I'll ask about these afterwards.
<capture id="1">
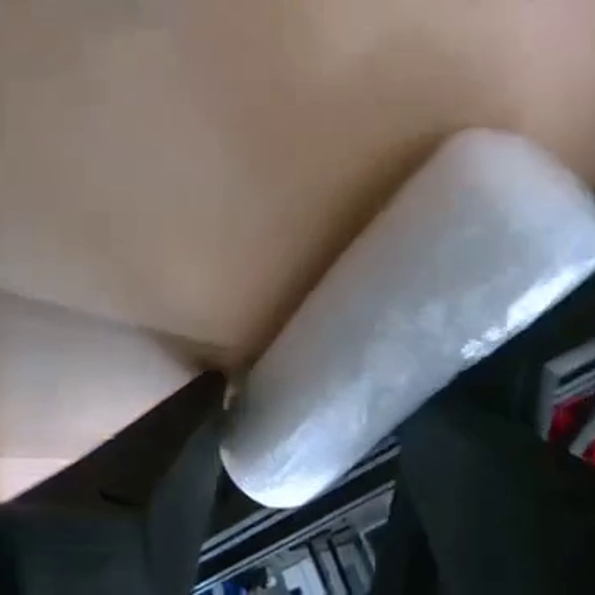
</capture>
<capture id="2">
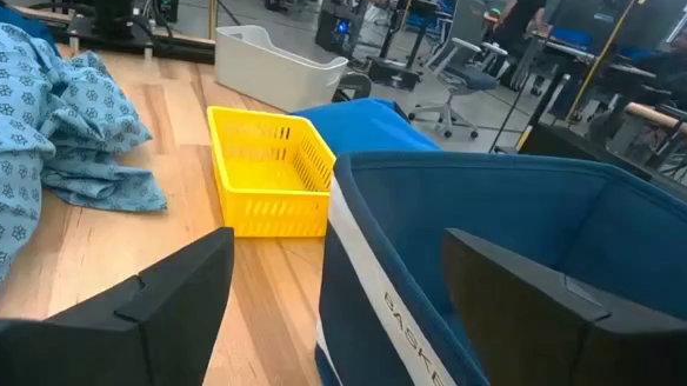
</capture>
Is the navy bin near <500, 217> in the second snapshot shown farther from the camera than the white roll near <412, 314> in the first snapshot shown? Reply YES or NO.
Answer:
YES
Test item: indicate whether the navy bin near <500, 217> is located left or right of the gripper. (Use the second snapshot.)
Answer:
right
